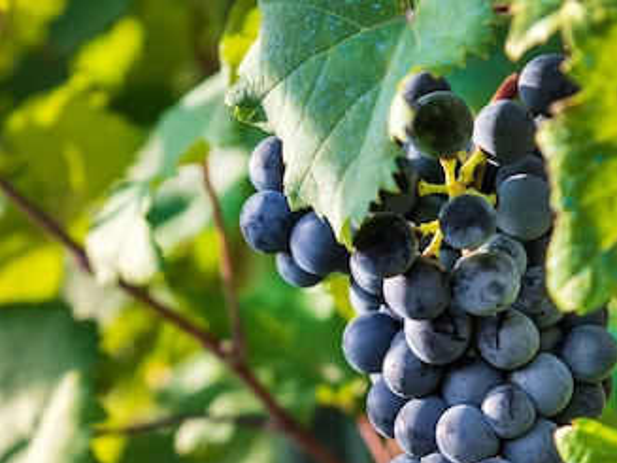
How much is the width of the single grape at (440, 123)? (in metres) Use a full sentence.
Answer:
The width of the single grape at (440, 123) is 0.015 m.
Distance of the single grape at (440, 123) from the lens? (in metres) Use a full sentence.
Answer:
In camera coordinates, the single grape at (440, 123) has a depth of 0.437 m.
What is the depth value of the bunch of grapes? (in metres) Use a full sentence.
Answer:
The camera is separated from the bunch of grapes by 0.458 m.
